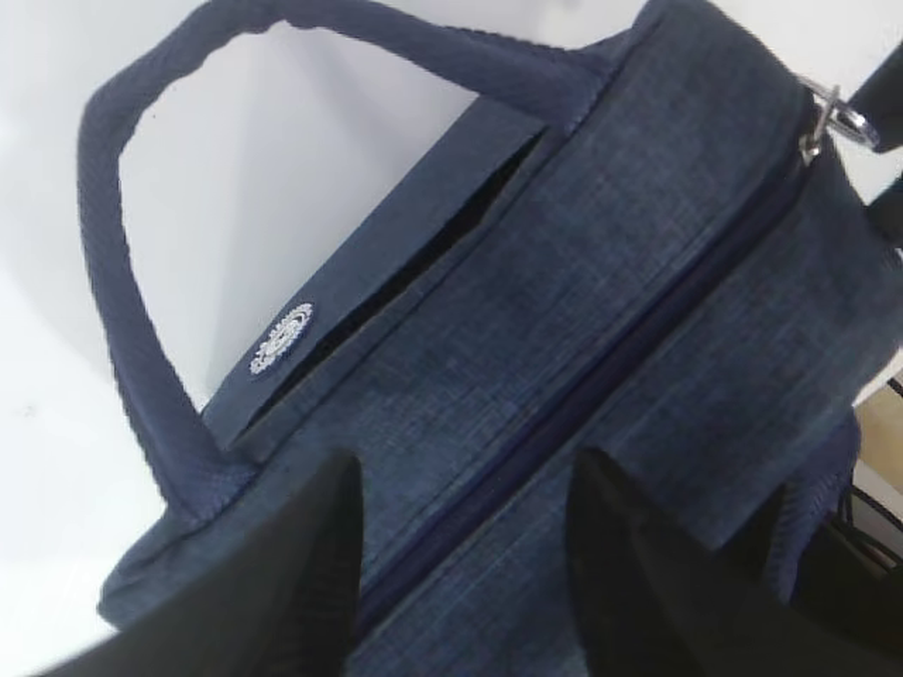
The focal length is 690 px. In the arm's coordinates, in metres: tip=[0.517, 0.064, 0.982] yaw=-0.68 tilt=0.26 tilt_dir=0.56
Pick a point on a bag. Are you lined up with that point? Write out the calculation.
Bag: pixel (631, 264)
Where the gripper would land: (445, 434)
Gap right in the image ≈ 0.044 m
Gap up in the image ≈ 0.042 m
Image right, in the arm's axes = (cos(yaw), sin(yaw)) = (cos(-0.68), sin(-0.68)) = (0.778, -0.629)
Image up, in the arm's axes = (-sin(yaw), cos(yaw)) = (0.629, 0.778)
Move = gap right × image right + gap up × image up = 0.044 × (0.778, -0.629) + 0.042 × (0.629, 0.778) = (0.061, 0.005) m
Goal = tip + move = (0.517, 0.064) + (0.061, 0.005) = (0.578, 0.069) m
Distance to move = √(0.061² + 0.005²) = 0.061 m
Lined up (within 0.02 m)? 0.061 ≥ 0.02, so no
